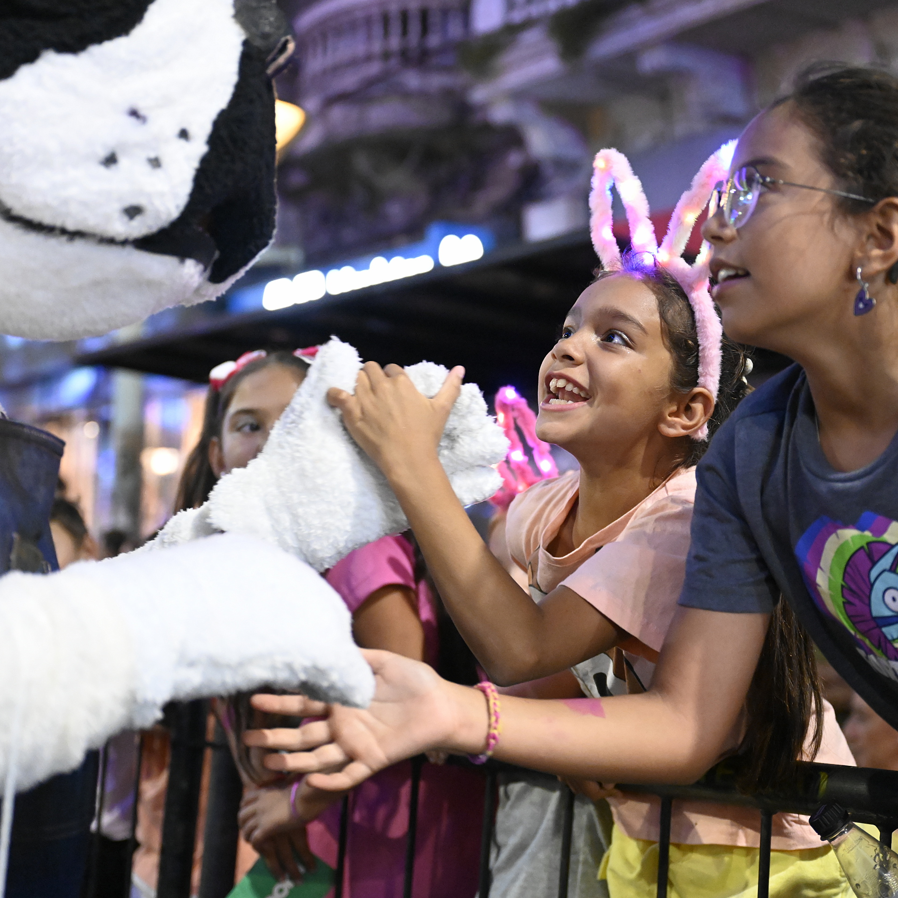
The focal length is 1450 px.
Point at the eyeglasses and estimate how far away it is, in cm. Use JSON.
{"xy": [750, 190], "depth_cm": 111.6}
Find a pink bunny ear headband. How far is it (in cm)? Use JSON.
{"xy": [670, 246], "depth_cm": 148.8}
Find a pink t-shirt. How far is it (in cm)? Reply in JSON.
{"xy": [646, 614], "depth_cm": 123.5}
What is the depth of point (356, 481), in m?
1.00
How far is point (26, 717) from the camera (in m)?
0.78
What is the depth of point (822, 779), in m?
1.16
